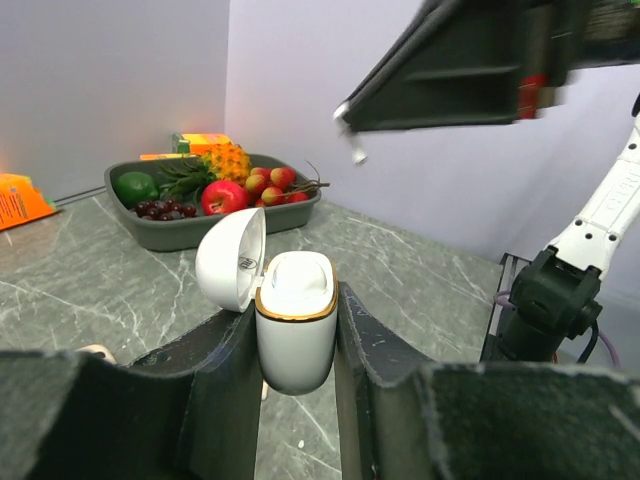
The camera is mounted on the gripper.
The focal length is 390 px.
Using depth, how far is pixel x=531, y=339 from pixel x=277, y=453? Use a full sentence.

The Euclidean distance from pixel x=531, y=339 to pixel x=277, y=453 measures 32.8 cm.

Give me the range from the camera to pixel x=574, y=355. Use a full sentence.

The z-distance from the camera to pixel x=574, y=355 is 54.2 cm.

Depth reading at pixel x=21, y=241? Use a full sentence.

The depth at pixel x=21, y=241 is 57.2 cm.

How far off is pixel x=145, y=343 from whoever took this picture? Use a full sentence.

The range from the camera to pixel x=145, y=343 is 44.7 cm.

